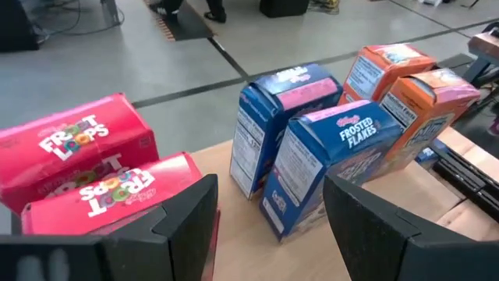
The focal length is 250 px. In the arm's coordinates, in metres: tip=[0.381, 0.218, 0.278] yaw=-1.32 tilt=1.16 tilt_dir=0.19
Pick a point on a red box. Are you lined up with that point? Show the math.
Red box: pixel (89, 141)
Where the gripper would land if lowered vertically: (270, 197)
Gap right in the picture: about -0.092 m
Gap up in the picture: about 0.027 m
Picture right, in the arm's axes = (cos(yaw), sin(yaw)) = (cos(-1.32), sin(-1.32)) = (0.248, -0.969)
Picture up, in the arm's axes = (-sin(yaw), cos(yaw)) = (0.969, 0.248)
Move = gap right * picture right + gap up * picture up = -0.092 * (0.248, -0.969) + 0.027 * (0.969, 0.248) = (0.003, 0.096) m
Goal = tip + move = (0.381, 0.218) + (0.003, 0.096) = (0.384, 0.314) m
Length of the move = sqrt(0.003^2 + 0.096^2) = 0.096 m
Lined up (within 0.02 m)? 0.096 >= 0.02, so no
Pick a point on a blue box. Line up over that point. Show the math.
Blue box: pixel (293, 93)
Where the gripper would land if lowered vertically: (270, 197)
Gap right in the picture: about 0.020 m
Gap up in the picture: about 0.087 m
Picture right, in the arm's axes = (cos(yaw), sin(yaw)) = (cos(-1.32), sin(-1.32)) = (0.248, -0.969)
Picture up, in the arm's axes = (-sin(yaw), cos(yaw)) = (0.969, 0.248)
Move = gap right * picture right + gap up * picture up = 0.020 * (0.248, -0.969) + 0.087 * (0.969, 0.248) = (0.089, 0.002) m
Goal = tip + move = (0.381, 0.218) + (0.089, 0.002) = (0.470, 0.220) m
Length of the move = sqrt(0.089^2 + 0.002^2) = 0.089 m
Lined up before moving (within 0.02 m)? 0.089 >= 0.02, so no
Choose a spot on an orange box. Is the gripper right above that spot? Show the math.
Orange box: pixel (385, 62)
Where the gripper would land if lowered vertically: (270, 197)
Gap right in the picture: about 0.121 m
Gap up in the picture: about 0.164 m
Picture right, in the arm's axes = (cos(yaw), sin(yaw)) = (cos(-1.32), sin(-1.32)) = (0.248, -0.969)
Picture up, in the arm's axes = (-sin(yaw), cos(yaw)) = (0.969, 0.248)
Move = gap right * picture right + gap up * picture up = 0.121 * (0.248, -0.969) + 0.164 * (0.969, 0.248) = (0.189, -0.077) m
Goal = tip + move = (0.381, 0.218) + (0.189, -0.077) = (0.570, 0.141) m
Length of the move = sqrt(0.189^2 + (-0.077)^2) = 0.204 m
Lined up (within 0.02 m)? 0.204 >= 0.02, so no
